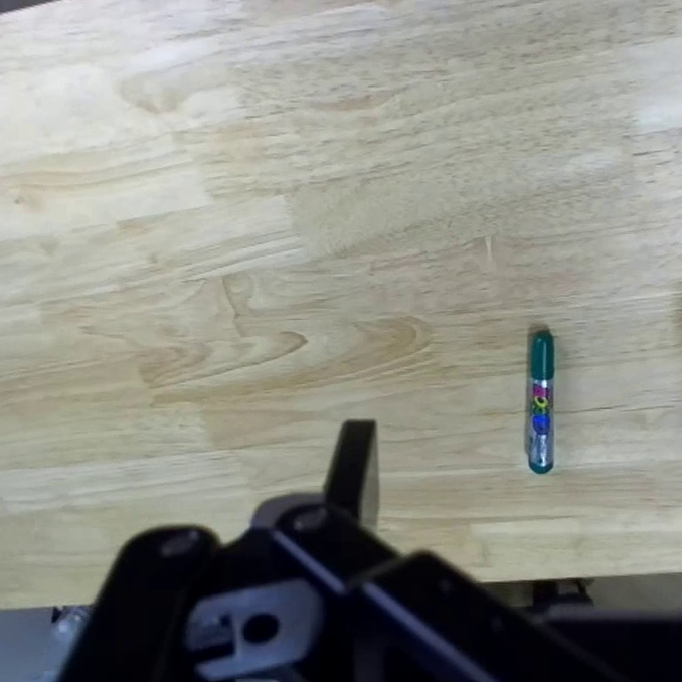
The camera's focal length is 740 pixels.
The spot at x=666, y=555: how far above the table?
0.0 inches
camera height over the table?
18.4 inches
